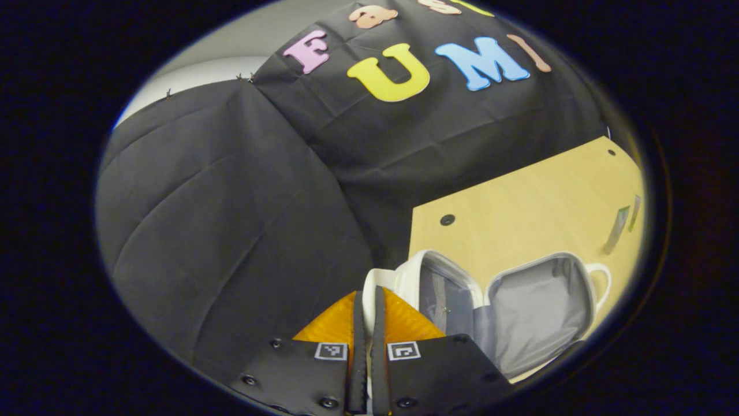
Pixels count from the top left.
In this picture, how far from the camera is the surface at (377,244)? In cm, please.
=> 127.8 cm
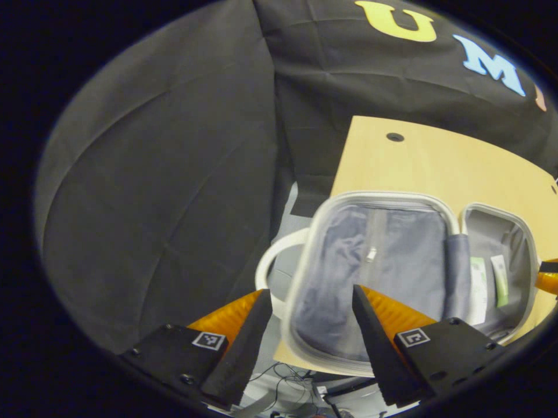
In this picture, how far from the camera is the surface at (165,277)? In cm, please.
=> 51.2 cm
